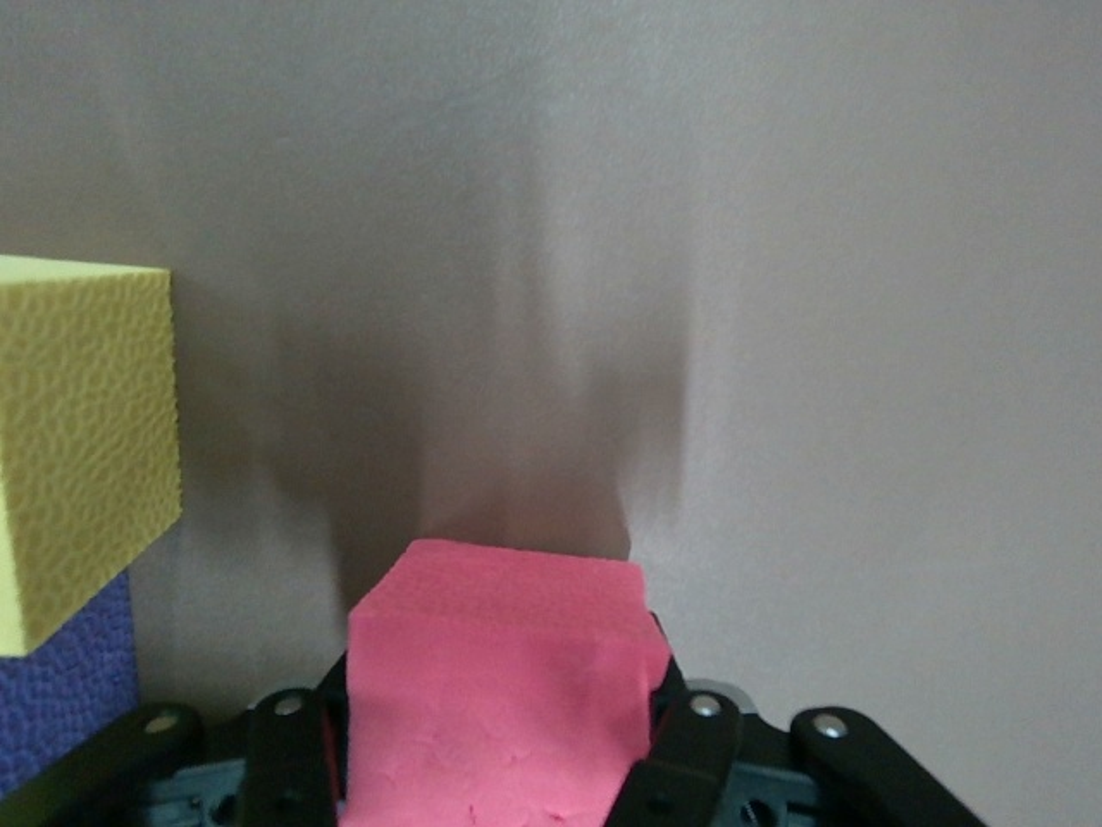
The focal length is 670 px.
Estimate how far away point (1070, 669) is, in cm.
20.3
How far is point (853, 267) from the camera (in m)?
0.16
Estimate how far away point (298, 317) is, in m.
0.15
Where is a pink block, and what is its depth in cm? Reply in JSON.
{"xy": [507, 667], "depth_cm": 12.0}
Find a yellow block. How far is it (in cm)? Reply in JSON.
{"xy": [90, 448], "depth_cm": 12.2}
